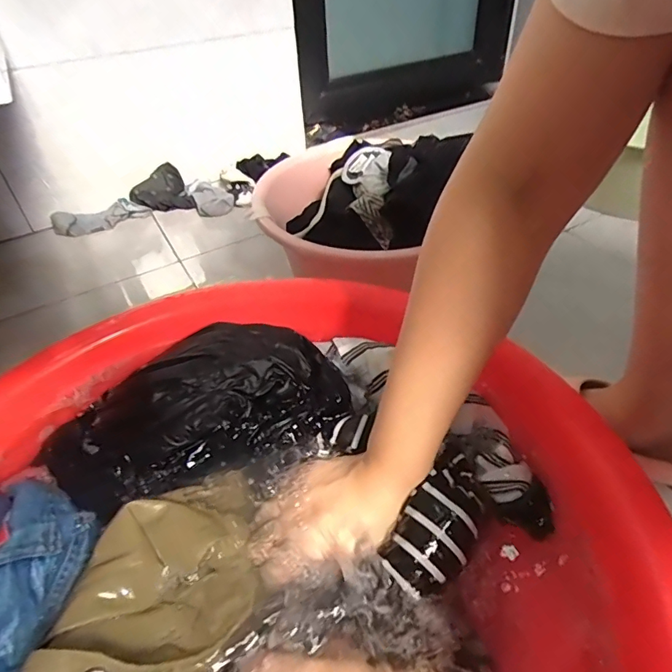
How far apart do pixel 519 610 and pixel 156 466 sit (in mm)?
272

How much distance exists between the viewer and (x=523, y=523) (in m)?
0.332

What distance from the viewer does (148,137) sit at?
1.115 metres

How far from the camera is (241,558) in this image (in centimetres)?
32.4

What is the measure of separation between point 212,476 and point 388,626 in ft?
0.531

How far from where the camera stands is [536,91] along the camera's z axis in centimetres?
24.8

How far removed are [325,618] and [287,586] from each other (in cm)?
3.2

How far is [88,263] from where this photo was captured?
2.573 feet

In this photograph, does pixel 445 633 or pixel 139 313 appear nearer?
pixel 445 633

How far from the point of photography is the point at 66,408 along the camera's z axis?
40.3 centimetres

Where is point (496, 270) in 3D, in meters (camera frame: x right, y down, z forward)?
(0.097, -0.039, 0.282)

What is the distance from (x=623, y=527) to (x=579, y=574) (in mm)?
42

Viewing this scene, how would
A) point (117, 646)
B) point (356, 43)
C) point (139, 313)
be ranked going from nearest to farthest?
point (117, 646)
point (139, 313)
point (356, 43)

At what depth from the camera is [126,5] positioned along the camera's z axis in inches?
26.34

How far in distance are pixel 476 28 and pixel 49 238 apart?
3.783 feet

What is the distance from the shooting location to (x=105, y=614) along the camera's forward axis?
0.273 meters

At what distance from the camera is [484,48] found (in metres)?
1.264

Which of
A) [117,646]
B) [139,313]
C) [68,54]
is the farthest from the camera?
[68,54]

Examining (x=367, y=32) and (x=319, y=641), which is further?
(x=367, y=32)

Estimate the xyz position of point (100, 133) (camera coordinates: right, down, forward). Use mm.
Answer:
(-487, -419, 971)

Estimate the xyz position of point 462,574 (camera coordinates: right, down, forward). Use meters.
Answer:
(0.084, 0.160, 0.314)

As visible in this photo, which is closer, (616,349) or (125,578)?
(125,578)

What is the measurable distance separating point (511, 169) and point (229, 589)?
0.316 meters
